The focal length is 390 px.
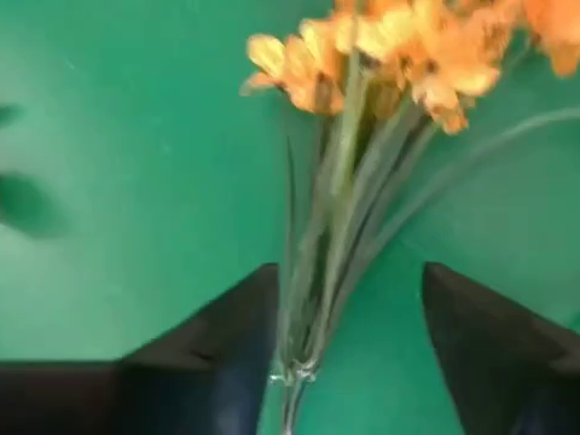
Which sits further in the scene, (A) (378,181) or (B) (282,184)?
(B) (282,184)

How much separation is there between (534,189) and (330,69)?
10.2 cm

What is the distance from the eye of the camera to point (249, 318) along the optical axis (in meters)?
0.07

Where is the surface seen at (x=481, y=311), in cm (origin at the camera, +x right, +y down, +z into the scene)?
(3.6, 1.8, 7.2)

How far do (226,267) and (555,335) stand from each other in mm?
162

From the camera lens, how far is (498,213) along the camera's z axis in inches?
6.58

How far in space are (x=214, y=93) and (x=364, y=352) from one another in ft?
0.50

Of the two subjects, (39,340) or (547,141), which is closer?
(547,141)

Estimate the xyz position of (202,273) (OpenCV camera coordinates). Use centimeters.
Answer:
(-4.5, 2.9, 20.8)

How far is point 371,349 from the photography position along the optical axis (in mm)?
180

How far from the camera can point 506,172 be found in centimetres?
16.7

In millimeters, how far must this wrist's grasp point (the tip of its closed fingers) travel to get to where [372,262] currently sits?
73

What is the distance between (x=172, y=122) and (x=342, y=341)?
147mm

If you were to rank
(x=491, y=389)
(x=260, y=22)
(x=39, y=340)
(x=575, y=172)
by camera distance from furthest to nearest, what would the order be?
(x=39, y=340)
(x=260, y=22)
(x=575, y=172)
(x=491, y=389)

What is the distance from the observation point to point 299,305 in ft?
0.56

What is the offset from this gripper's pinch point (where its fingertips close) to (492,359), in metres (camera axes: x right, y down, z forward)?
(0.019, 0.008, -0.040)

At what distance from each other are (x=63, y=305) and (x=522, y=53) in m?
0.27

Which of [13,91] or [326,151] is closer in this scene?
[326,151]

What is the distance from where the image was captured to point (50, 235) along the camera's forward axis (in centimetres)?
24.0

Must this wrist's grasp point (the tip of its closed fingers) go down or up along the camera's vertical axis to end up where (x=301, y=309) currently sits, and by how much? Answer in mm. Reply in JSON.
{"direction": "down", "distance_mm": 23}

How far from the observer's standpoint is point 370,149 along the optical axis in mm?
161

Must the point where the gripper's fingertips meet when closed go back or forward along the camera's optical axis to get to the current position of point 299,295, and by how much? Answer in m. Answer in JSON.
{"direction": "forward", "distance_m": 0.063}

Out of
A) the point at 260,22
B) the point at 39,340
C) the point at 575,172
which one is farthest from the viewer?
the point at 39,340

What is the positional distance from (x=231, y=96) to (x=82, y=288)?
138 mm

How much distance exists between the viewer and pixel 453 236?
172mm

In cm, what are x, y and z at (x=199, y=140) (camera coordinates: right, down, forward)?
(-4.8, -4.1, 21.4)

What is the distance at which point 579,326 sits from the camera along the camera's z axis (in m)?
0.15
